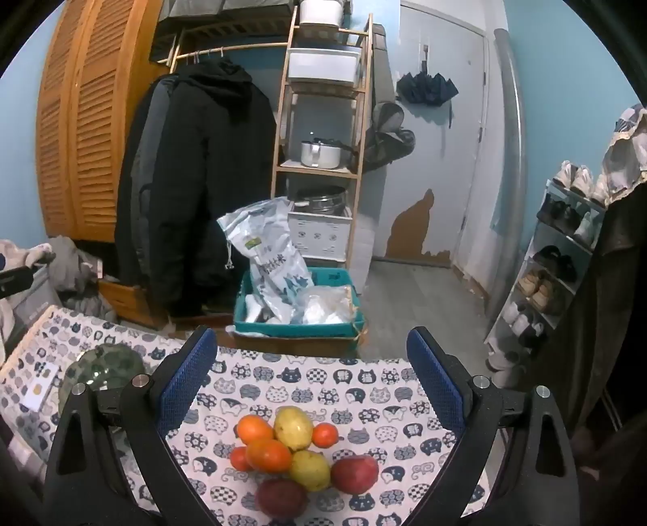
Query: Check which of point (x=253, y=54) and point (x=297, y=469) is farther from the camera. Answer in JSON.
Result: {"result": "point (x=253, y=54)"}
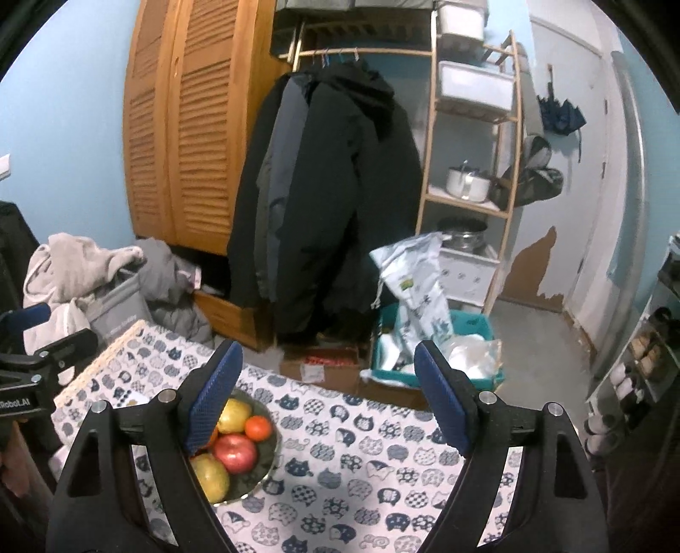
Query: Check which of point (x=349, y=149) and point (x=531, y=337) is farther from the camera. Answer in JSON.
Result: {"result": "point (x=531, y=337)"}
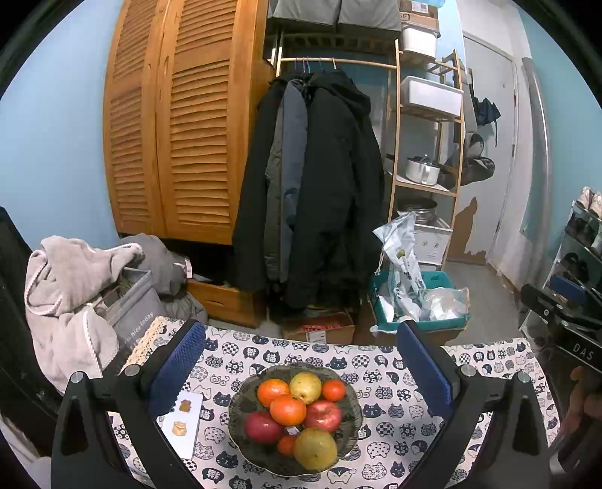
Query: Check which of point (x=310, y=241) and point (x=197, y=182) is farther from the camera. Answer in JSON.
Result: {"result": "point (x=197, y=182)"}
